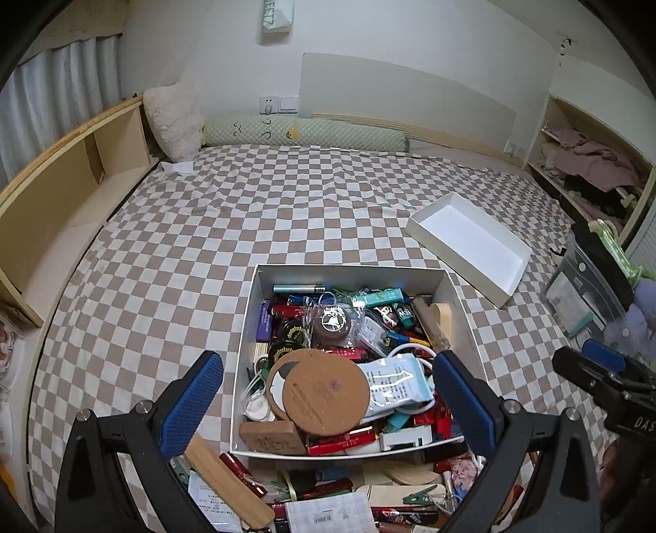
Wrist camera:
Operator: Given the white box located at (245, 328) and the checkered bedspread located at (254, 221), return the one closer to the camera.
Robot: The white box.
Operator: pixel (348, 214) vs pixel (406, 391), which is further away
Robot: Pixel (348, 214).
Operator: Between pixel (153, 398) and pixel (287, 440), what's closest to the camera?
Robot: Pixel (287, 440).
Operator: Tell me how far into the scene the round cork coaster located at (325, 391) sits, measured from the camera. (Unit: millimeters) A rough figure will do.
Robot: 261 mm.
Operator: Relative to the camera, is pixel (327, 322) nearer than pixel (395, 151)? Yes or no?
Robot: Yes.
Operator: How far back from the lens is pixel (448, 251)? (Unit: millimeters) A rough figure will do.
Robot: 534 mm.
